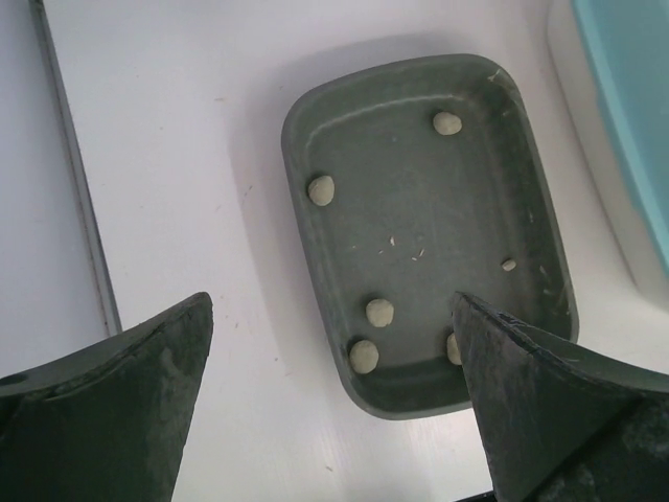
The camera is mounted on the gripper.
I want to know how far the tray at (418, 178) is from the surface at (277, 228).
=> 17.4 centimeters
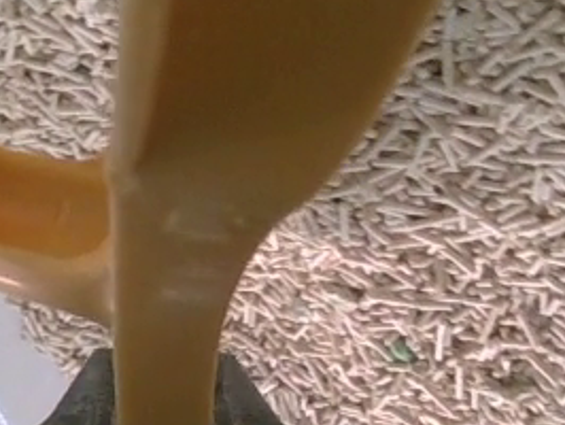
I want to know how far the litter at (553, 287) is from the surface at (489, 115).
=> 3.3 centimeters
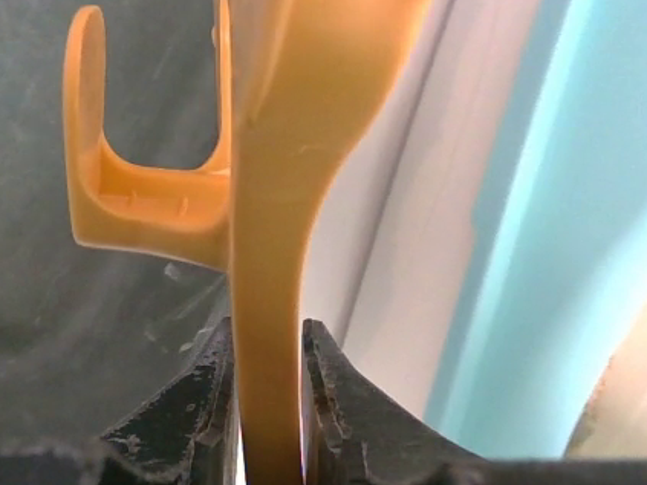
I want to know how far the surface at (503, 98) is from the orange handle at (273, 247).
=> 20.1 centimeters
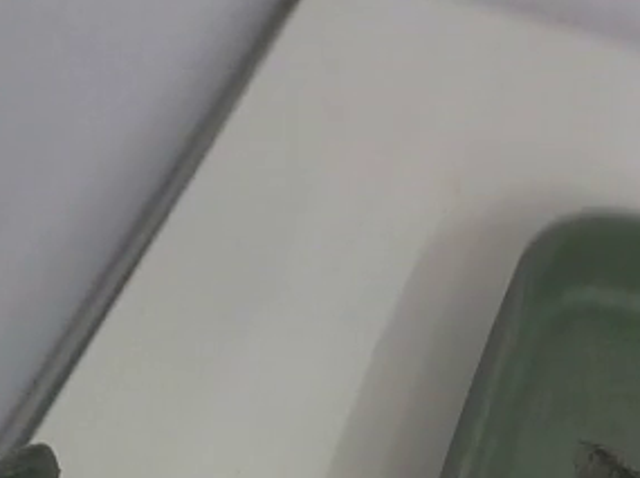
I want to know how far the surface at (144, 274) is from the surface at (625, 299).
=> 29.9 centimeters
